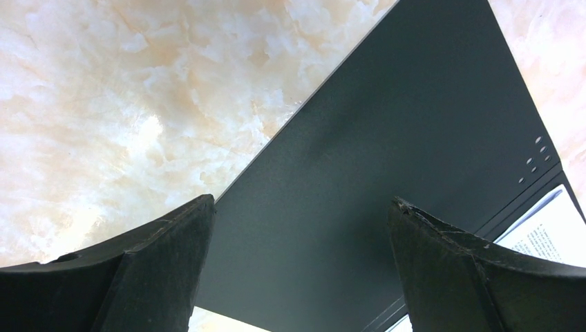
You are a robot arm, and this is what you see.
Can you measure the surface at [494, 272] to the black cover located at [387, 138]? 0.161m.
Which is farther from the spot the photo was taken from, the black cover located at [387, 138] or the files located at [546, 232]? The files.
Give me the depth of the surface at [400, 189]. 0.249m.
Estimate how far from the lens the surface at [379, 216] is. 0.258m.
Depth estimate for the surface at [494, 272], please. 0.067m.
